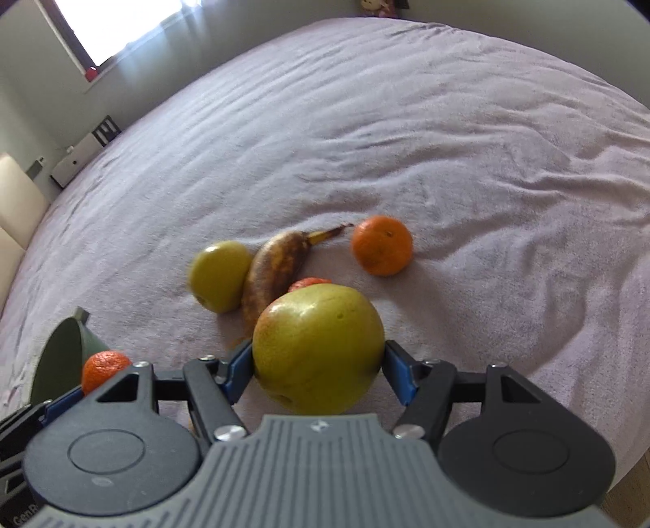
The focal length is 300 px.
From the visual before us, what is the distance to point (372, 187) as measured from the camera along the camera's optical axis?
29.7 cm

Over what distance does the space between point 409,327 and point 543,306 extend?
104mm

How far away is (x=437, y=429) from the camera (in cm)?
6.2

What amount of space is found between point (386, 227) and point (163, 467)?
0.210m

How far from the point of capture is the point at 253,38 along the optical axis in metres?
1.624

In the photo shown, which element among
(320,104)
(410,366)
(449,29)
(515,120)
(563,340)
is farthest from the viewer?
(449,29)

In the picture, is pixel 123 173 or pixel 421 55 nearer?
pixel 421 55

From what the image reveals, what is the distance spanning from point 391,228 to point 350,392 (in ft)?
0.471

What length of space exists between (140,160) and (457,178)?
2.722 ft

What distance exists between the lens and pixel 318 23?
1.085m

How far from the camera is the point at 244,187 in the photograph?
38.7cm

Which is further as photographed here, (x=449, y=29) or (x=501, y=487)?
(x=449, y=29)

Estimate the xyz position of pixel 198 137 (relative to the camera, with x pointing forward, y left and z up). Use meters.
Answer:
(0.600, 0.275, 0.306)

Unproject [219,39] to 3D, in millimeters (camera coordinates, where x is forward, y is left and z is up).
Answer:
(1551, 695, 1613)

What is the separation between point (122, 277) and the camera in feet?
1.310

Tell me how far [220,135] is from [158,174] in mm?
170

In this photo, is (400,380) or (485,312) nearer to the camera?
(400,380)

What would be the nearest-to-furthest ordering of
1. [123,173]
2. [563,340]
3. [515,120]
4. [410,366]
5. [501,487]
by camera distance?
[501,487]
[410,366]
[563,340]
[515,120]
[123,173]

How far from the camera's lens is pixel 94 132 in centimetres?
142.2

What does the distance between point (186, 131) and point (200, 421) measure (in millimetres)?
801

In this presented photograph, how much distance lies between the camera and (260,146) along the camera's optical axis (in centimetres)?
44.3

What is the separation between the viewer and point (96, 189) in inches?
31.54

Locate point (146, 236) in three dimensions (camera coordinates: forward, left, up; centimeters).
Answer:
(43.4, 28.2, 6.0)
